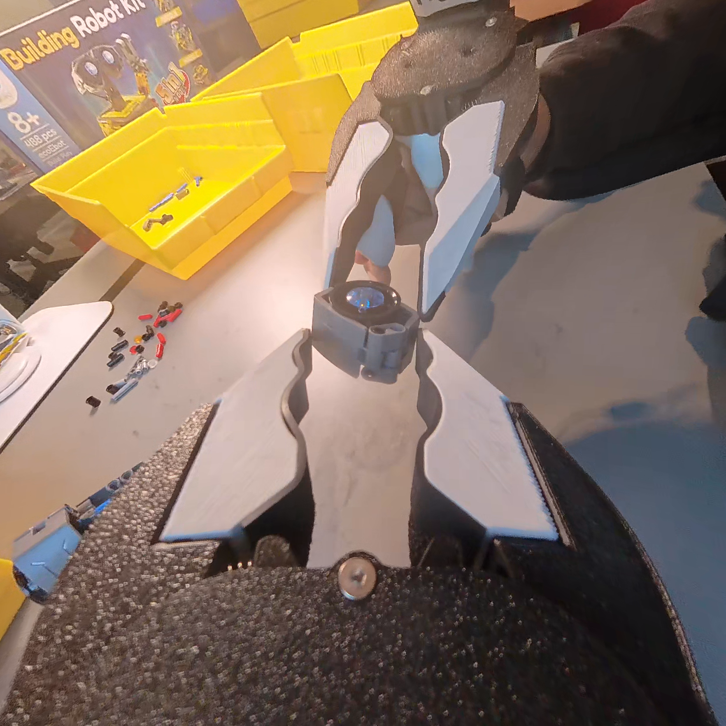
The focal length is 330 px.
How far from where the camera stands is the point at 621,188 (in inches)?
10.33

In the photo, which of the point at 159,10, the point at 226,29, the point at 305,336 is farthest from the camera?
the point at 226,29

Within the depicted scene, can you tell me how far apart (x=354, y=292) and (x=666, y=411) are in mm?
163

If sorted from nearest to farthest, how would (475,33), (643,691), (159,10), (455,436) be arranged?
(643,691) < (455,436) < (475,33) < (159,10)

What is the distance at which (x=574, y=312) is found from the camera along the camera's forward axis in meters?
0.210

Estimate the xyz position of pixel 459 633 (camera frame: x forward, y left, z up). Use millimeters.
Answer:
(45, -13, -38)

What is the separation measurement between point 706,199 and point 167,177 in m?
0.677

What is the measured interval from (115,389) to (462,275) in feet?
1.026

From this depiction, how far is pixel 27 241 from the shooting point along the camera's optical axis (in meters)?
1.847

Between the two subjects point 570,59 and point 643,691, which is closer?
point 643,691

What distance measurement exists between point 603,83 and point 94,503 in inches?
16.53

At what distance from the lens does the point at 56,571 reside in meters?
0.169

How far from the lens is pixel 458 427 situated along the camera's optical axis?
3.37 inches

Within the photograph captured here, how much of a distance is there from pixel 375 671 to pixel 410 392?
0.566ft

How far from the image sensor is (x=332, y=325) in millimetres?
140

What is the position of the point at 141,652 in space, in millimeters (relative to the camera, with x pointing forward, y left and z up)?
(44, 29, -39)

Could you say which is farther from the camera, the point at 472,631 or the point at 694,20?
the point at 694,20

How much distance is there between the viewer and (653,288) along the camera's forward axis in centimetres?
20.3

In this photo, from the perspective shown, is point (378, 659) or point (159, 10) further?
point (159, 10)

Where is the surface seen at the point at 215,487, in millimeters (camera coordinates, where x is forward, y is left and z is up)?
(70, 31, -27)

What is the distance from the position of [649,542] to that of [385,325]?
5.56 inches

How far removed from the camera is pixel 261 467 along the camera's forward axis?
0.245 ft

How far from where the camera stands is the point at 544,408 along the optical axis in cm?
18.0
